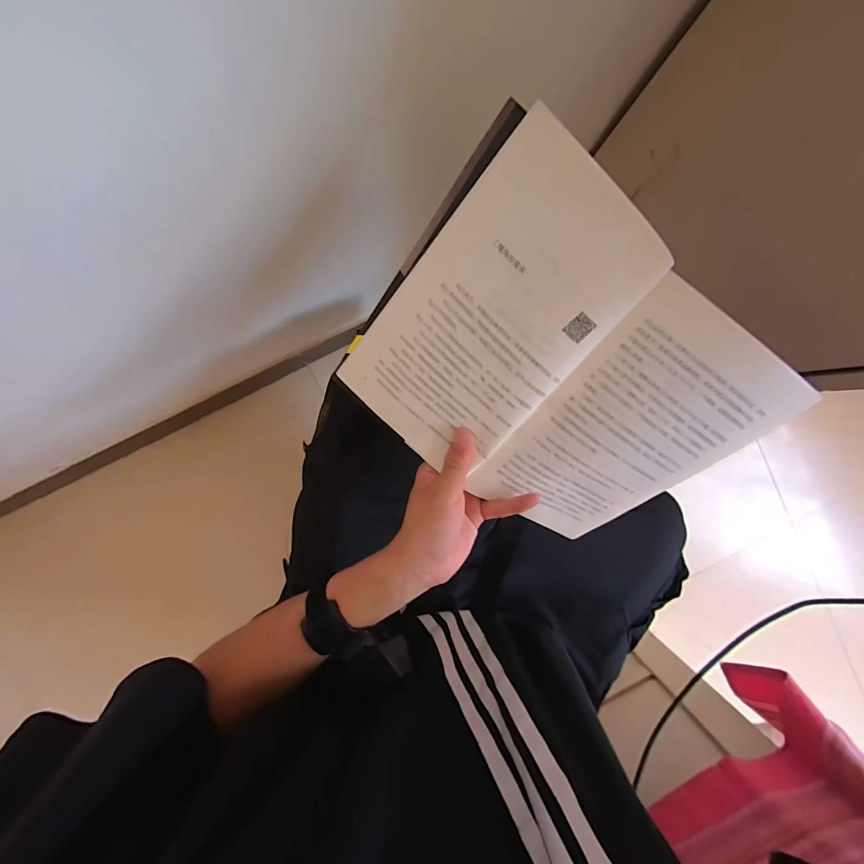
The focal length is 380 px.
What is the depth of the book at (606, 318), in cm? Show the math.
Edges: (514, 115), (801, 413)
Actual size ≈ 29.1 cm
Apparent size = √((801 − 514)² + (413 − 115)²) = 414 px
Depth = focal length × actual size ÷ apparent size = 380 × 29.1 ÷ 414 = 26.7 cm
